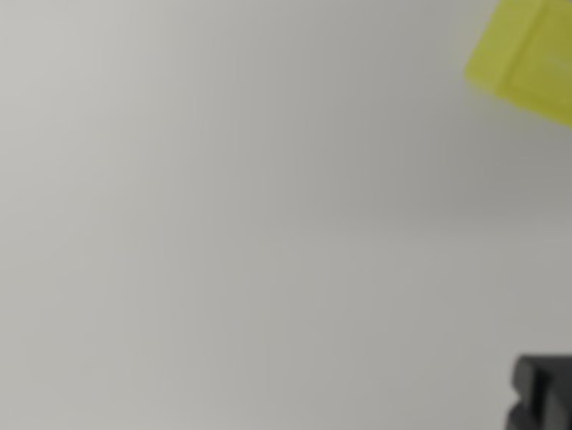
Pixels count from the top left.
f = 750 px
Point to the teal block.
not found
Estimate depth: the spot at pixel (276, 402). Report lengths in mm.
504
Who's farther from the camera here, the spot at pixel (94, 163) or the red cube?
no red cube visible
Point to a pale table, then give the depth in mm.
(107, 107), 430mm
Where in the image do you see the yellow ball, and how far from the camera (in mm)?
not visible
Check whether the distance from the camera to the spot at pixel (111, 186) exceeds 690mm. True or false?
false
Which is farther from the spot the photo was taken from, the yellow cube or the spot at pixel (571, 172)?
spot at pixel (571, 172)
